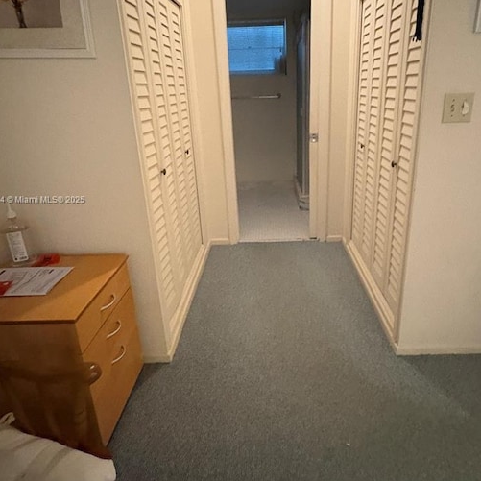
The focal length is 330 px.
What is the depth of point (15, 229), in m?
1.327
